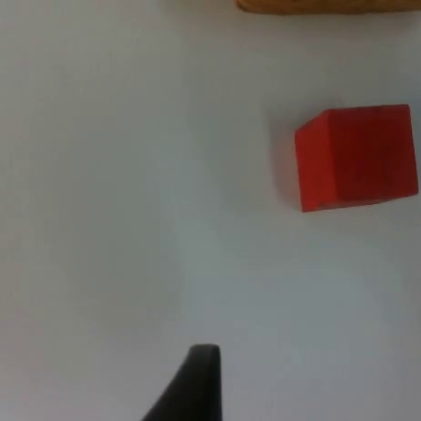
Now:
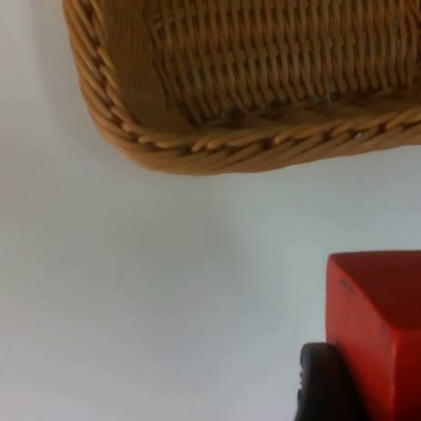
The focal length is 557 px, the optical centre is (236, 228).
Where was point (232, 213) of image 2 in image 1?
[275, 80]
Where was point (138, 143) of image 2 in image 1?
out of view
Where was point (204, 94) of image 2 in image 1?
out of view
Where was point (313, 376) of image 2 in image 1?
on the gripper
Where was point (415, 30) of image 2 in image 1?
out of view
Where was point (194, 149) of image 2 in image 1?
out of view
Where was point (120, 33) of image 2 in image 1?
out of view
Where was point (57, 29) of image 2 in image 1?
out of view
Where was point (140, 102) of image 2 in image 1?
out of view
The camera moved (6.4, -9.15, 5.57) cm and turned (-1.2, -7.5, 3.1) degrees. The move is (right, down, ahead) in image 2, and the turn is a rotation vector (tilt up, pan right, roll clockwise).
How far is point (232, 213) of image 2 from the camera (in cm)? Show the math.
In image 1: (275, 80)
Lens distortion: small
With the camera's turn undone = (275, 80) rotated by (1.2, 7.5, -3.1) degrees = (341, 61)
Disparity in y = 61 - 213 = -152 px
Pixels from centre = 61 - 228 = -167 px
Depth = (focal length * move down - pixels from centre * move ahead) / disparity = (557 * (-9.15) - (-167) * 5.57) / (-152) = (-5096.55 - (-930.19)) / (-152) = -4166.36 / (-152) = 27.4 cm
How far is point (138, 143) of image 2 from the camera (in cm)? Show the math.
In image 1: out of view, so can't triangulate
Depth ~ 20.3 cm
